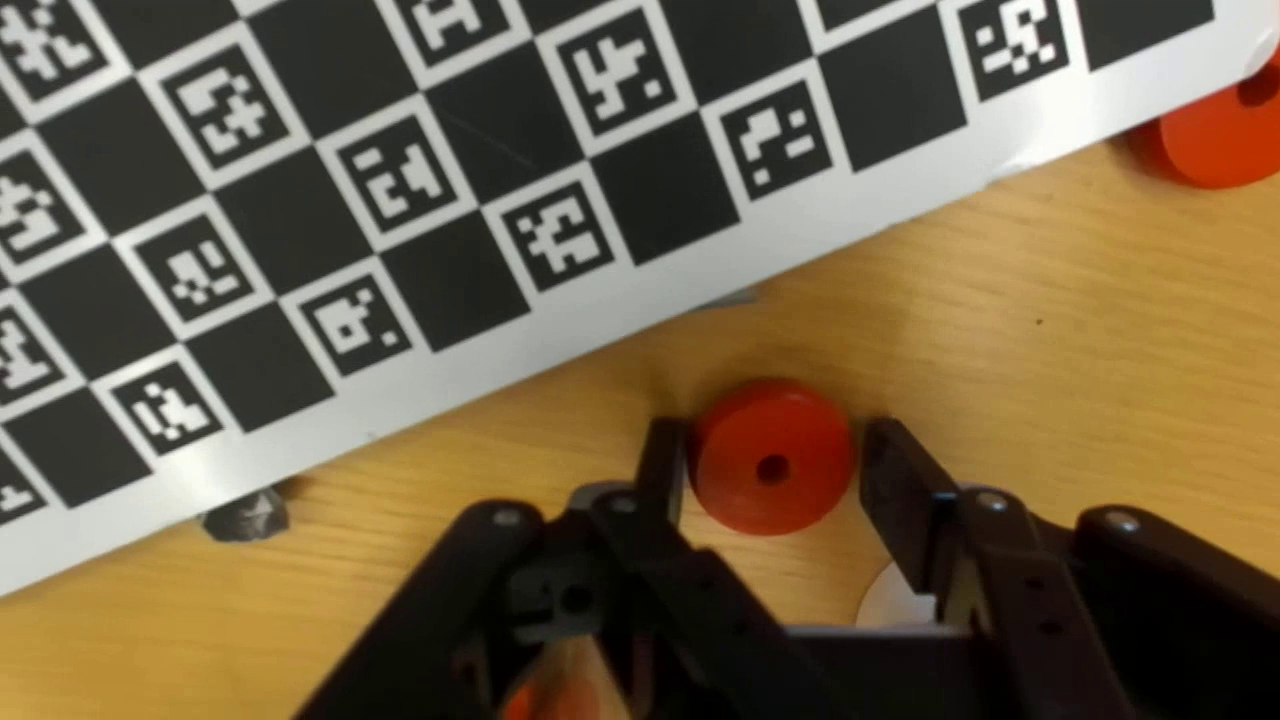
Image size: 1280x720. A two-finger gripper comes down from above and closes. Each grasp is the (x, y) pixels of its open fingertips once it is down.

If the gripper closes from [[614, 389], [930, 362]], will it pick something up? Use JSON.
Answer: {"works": false, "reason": "slips"}

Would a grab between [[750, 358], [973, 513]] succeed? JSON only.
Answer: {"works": false, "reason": "slips"}

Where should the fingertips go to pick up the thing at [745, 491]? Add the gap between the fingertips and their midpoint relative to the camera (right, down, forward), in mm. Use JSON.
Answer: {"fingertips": [[653, 495], [890, 402]], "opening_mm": 57, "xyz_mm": [29, 19, 167]}

